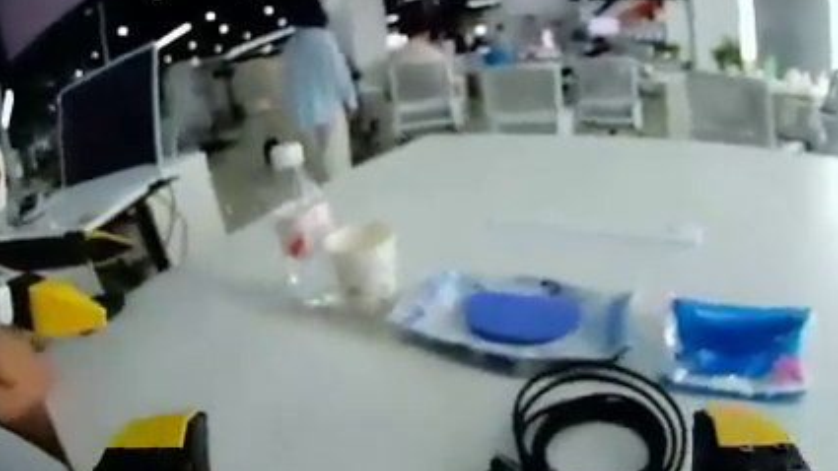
sensor-to-bottle at x=302, y=221 distance ... 403 millimeters
sensor-to-blue packet at x=730, y=349 distance ... 270 millimeters
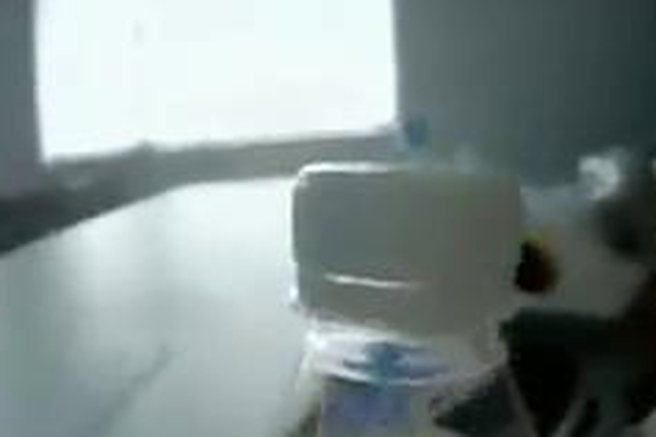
sensor-to-white cap at x=405, y=250 distance ... 71 millimeters
